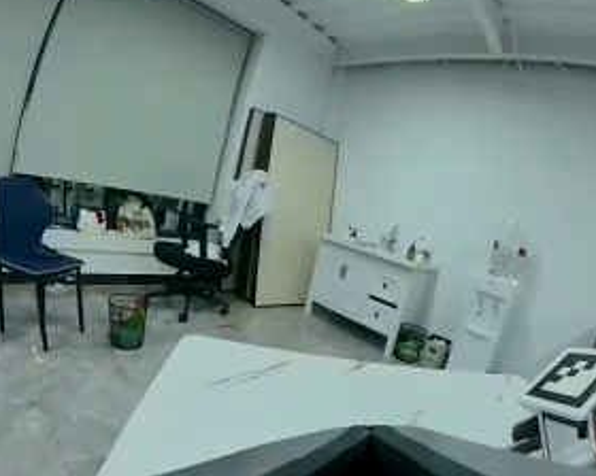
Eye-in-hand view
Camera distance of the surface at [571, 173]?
205 cm

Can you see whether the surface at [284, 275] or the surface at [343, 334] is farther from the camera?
the surface at [284, 275]

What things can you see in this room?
I can see a white marble-patterned table, a blue chair, a black office chair, mesh waste bins, a white cabinet with bottles on top, a water dispenser, a tall door-like panel, a window blind and a black-and-white square marker.

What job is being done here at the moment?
No clear task is visible yet.

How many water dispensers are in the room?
There is one water dispenser.

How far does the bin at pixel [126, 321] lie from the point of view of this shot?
182 cm

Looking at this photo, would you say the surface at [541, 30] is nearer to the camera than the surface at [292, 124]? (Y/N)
Y

